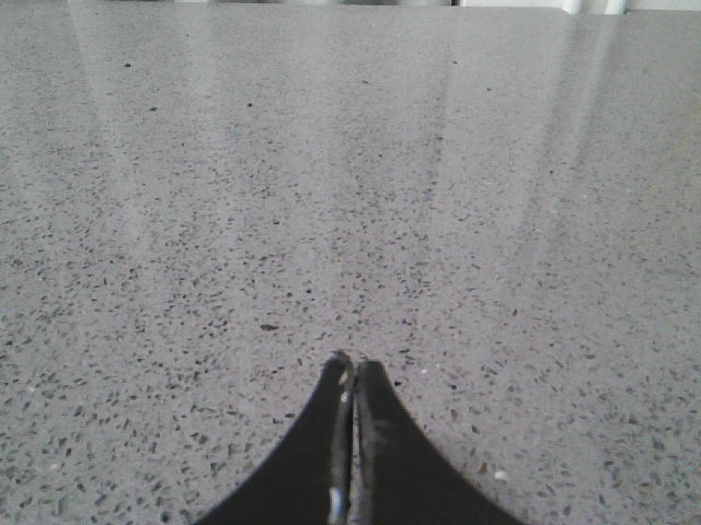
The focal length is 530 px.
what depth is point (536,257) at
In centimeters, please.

Roughly 23 centimeters.

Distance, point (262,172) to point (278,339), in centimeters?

It's about 12 centimeters.

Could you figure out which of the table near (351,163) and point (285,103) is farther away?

Looks like point (285,103).

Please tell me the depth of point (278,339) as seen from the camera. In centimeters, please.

Somewhere near 19 centimeters.

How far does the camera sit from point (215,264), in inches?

Approximately 9 inches.

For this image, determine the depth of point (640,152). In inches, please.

Close to 12 inches.

